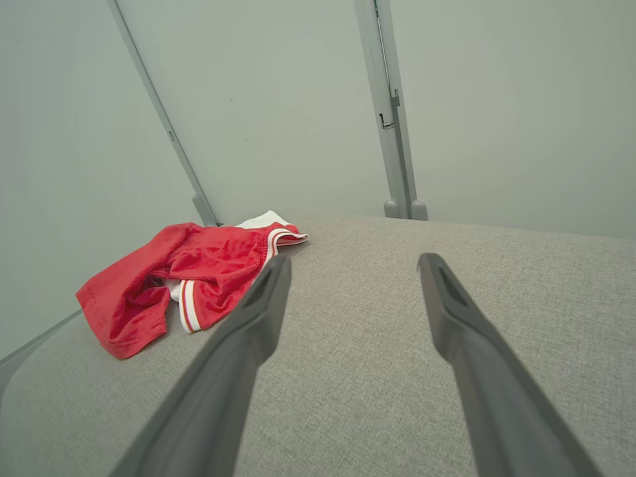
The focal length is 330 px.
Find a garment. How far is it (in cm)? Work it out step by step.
Position in the image: (198, 265)
Endpoints: (97, 338), (278, 216)
Size in pixels = √((278 − 97)² + (338 − 216)²) = 218 px
True size ≈ 29.4 cm
Distance from the camera = focal length × true size / size in pixels = 330 × 29.4 / 218 = 44.5 cm
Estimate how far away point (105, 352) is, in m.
0.362
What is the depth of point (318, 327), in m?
0.290
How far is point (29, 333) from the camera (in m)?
1.008
